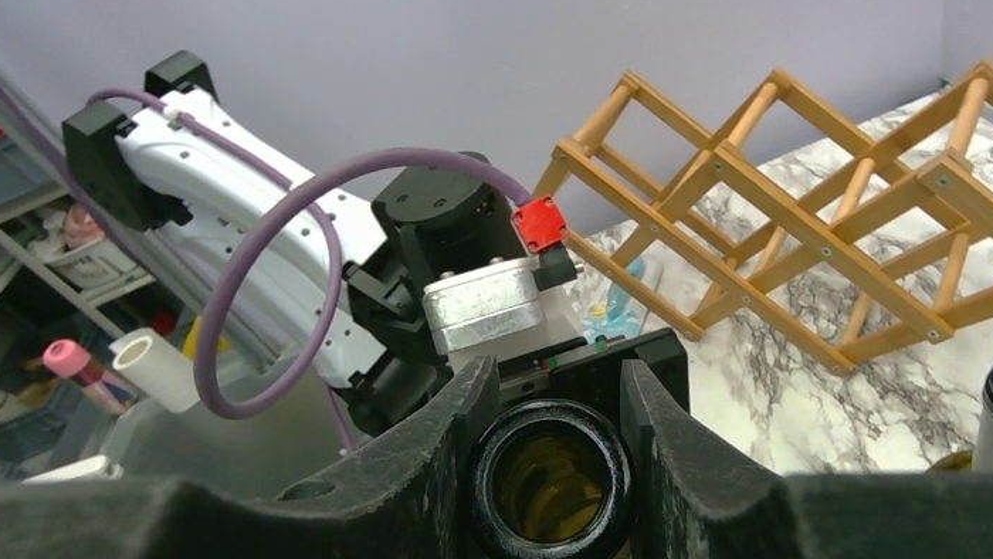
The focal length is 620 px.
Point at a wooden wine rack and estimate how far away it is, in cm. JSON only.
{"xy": [939, 187], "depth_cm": 38.2}
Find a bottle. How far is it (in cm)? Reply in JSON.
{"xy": [551, 471], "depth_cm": 12.1}
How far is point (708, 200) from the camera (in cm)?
82.1
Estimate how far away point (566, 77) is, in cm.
75.4
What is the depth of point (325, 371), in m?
0.54
